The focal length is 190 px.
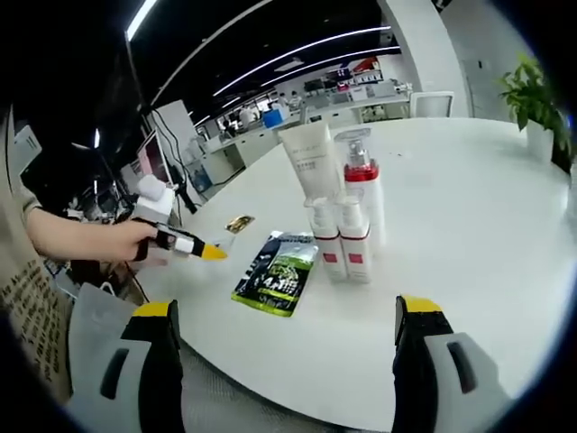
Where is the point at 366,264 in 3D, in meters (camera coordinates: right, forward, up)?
(0.088, 0.191, -0.053)

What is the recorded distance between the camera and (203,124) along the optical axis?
4719 mm

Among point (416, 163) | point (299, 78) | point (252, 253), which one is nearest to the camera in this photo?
point (252, 253)

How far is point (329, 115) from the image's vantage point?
212.8 cm

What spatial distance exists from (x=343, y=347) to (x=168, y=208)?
326 mm

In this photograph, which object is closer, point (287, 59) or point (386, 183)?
point (386, 183)

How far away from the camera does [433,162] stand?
37.3cm

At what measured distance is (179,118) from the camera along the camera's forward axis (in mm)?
3509

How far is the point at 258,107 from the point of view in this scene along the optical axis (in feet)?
15.918

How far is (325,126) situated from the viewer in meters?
0.181

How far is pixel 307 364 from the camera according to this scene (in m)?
0.156

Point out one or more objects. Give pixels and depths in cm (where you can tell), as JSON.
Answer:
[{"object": "table", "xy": [469, 234]}, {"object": "red collar", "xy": [361, 171], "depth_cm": 18.3}, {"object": "tall white tube", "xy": [309, 161], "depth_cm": 20.7}]

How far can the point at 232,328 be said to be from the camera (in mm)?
228

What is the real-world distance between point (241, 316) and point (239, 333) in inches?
1.14

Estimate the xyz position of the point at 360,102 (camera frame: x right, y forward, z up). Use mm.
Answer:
(1044, 2185, 1607)

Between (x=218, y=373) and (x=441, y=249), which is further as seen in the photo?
(x=441, y=249)

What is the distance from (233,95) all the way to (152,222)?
5.686 m

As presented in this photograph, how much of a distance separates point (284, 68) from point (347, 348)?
223.34 inches
